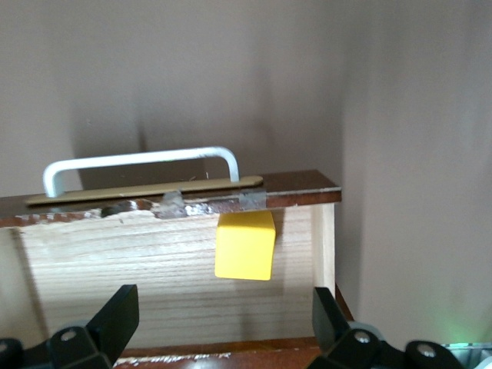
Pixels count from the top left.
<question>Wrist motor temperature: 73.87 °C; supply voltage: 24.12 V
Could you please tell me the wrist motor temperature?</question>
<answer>The wrist motor temperature is 73.87 °C.</answer>
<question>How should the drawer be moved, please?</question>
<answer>Gently, by its handle.</answer>
<question>Which direction, left or right, aligns the end effector with the yellow block near (246, 246)? Reply in plain English.</question>
<answer>Right, as far as I can tell.</answer>
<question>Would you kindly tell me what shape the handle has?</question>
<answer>The handle is a long bar with bent ends, like a wide, shallow arch.</answer>
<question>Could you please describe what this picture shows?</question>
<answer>An open, pale wooden drawer with a light-coloured handle and worn, taped dark trim is seen against a grey wall, with a yellow block at its front edge and two black gripper fingers in the foreground.</answer>
<question>What's the remaining forward stroke to the yellow block near (246, 246), in inches? A rough figure will do. Reply in plain English.</question>
<answer>Something like 4 inches.</answer>
